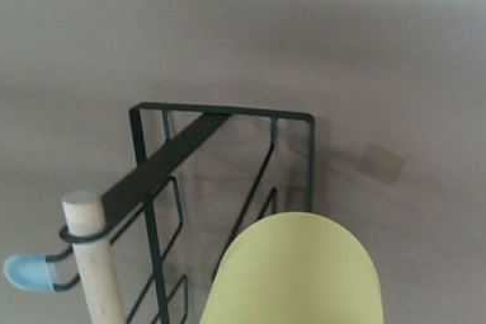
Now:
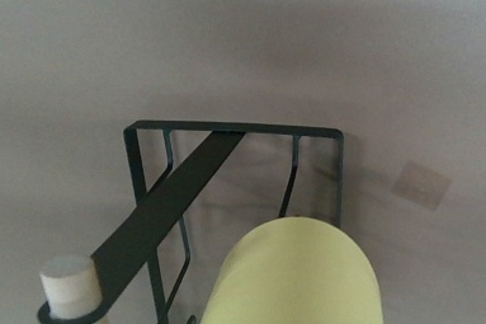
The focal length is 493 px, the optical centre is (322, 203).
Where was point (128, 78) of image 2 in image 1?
[134, 64]
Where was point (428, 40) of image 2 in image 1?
[385, 39]
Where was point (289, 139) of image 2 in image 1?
[268, 120]
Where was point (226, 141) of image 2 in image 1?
[214, 121]
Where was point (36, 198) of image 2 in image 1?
[51, 167]
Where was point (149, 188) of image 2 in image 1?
[148, 156]
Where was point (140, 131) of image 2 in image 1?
[142, 111]
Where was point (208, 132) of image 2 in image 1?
[200, 113]
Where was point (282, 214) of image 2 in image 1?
[262, 185]
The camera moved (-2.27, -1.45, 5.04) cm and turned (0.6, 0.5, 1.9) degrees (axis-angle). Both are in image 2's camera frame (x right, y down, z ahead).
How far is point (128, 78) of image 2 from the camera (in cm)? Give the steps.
Same point in image 1: (134, 64)
Lens distortion: small
With the camera's turn undone = (134, 64) rotated by (-0.6, -0.5, -1.9) degrees = (125, 75)
Shift in x = 125 − 128 = -3 px, too small to triangulate
Depth ≈ 29.1 cm
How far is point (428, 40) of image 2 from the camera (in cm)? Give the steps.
Same point in image 1: (385, 39)
Lens distortion: small
With the camera's turn undone = (385, 39) rotated by (-0.6, -0.5, -1.9) degrees = (375, 43)
Shift in x = 375 − 428 = -53 px
Pixels from centre = 375 − 322 = 53 px
Depth = (focal length × move right − pixels from centre × move ahead) / shift = (493 × (-2.27) − 53 × 5.04) / (-53) = (-1119.11 − 267.12) / (-53) = -1386.23 / (-53) = 26.2 cm
